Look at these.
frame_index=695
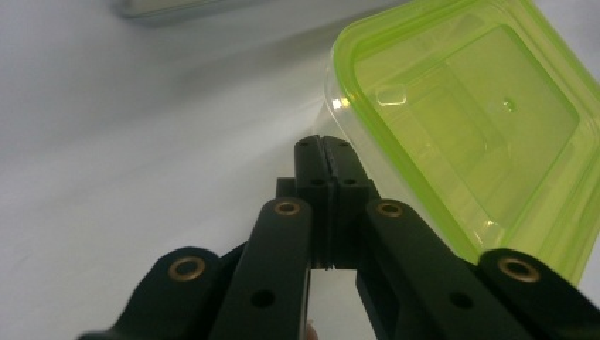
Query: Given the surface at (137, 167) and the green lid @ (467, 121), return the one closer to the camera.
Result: the surface at (137, 167)
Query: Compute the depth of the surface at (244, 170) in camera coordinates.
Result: 134 mm
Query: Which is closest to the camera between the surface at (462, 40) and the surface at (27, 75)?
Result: the surface at (27, 75)
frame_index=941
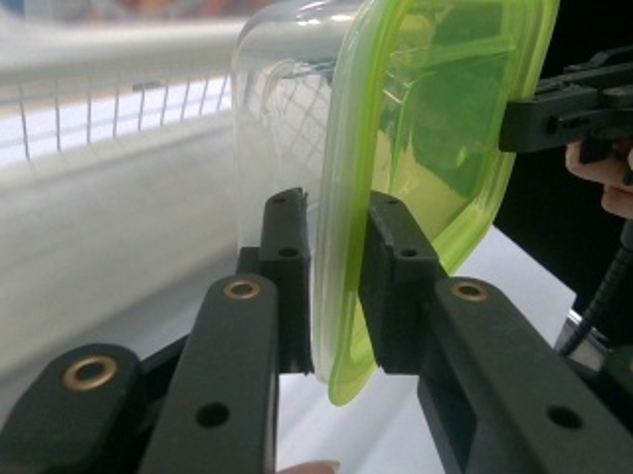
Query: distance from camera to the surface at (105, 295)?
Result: 294 mm
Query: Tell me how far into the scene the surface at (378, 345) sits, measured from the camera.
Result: 90 mm
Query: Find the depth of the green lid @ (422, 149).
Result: 182 mm
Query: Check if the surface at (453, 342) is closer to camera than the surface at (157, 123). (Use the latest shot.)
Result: yes
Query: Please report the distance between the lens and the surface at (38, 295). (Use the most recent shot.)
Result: 275 mm
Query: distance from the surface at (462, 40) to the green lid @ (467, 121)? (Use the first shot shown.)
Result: 61 mm
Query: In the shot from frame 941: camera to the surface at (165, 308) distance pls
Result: 320 mm
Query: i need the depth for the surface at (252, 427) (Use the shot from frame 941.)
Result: 50 mm
